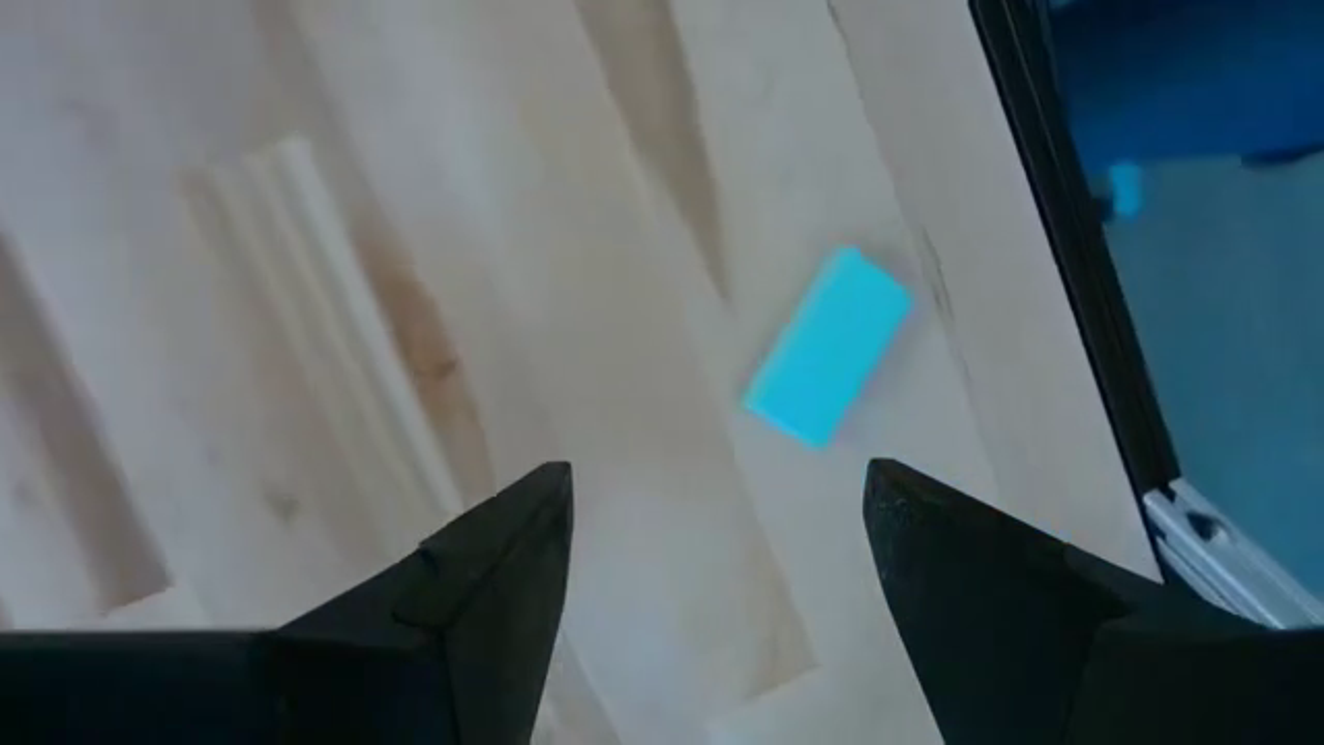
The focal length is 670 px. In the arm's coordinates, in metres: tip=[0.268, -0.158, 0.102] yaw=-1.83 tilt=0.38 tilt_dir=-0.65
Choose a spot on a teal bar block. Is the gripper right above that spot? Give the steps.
Teal bar block: at (828, 344)
Going straight down, the gripper lands at: (646, 436)
Gap right in the image ≈ 0.058 m
Gap up in the image ≈ 0.030 m
Image right, in the arm's axes = (cos(yaw), sin(yaw)) = (cos(-1.83), sin(-1.83)) = (-0.256, -0.967)
Image up, in the arm's axes = (-sin(yaw), cos(yaw)) = (0.967, -0.256)
Move = gap right × image right + gap up × image up = 0.058 × (-0.256, -0.967) + 0.030 × (0.967, -0.256) = (0.014, -0.064) m
New position = tip + move = (0.268, -0.158) + (0.014, -0.064) = (0.282, -0.222) m
Distance to move = √(0.014² + (-0.064)²) = 0.066 m
Lined up (within 0.02 m)? 0.066 ≥ 0.02, so no
